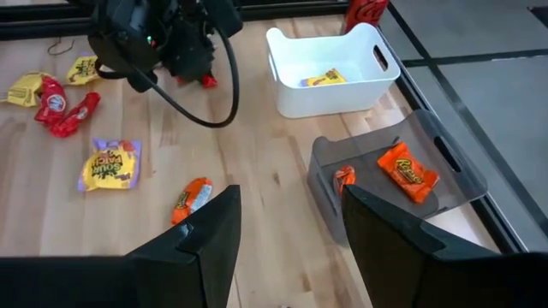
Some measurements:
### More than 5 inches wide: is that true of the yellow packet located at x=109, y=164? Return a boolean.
false

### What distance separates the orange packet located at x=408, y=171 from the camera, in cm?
Somewhere near 41 centimeters.

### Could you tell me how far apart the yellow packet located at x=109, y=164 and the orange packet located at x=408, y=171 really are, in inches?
It comes to 17 inches.

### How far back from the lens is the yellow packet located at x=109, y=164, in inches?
About 15 inches.

